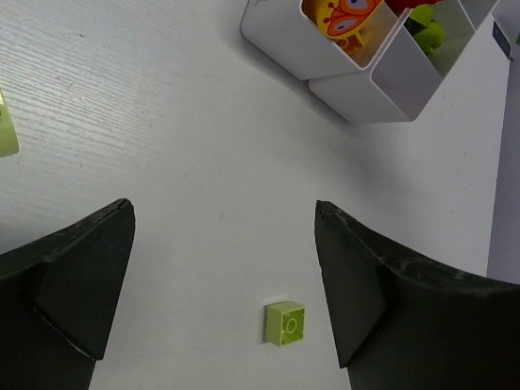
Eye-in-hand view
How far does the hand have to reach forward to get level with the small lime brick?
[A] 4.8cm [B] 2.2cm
B
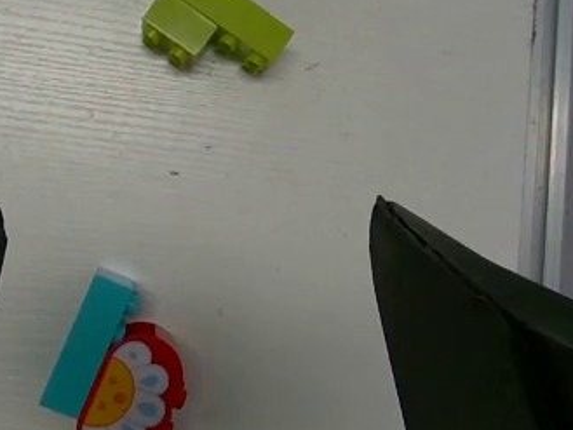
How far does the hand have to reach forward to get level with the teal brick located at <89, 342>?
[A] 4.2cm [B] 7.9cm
A
